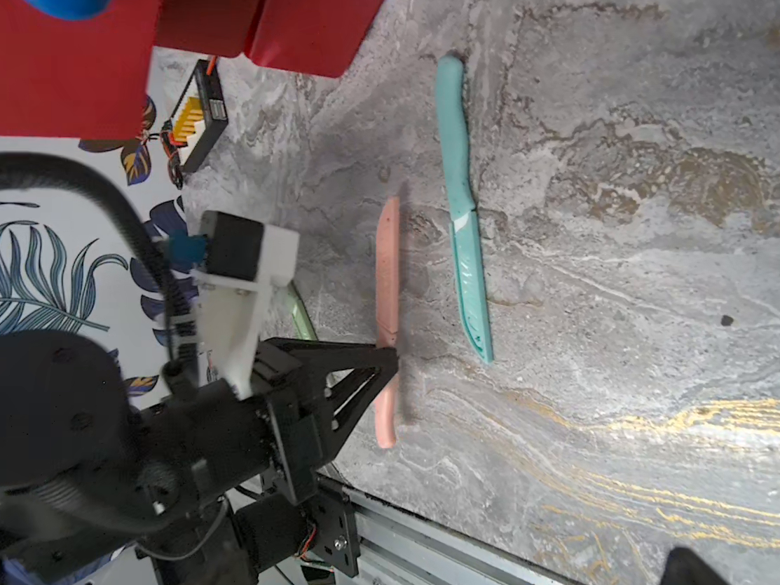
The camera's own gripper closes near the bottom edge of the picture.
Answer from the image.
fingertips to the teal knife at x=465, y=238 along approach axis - 21.3 centimeters
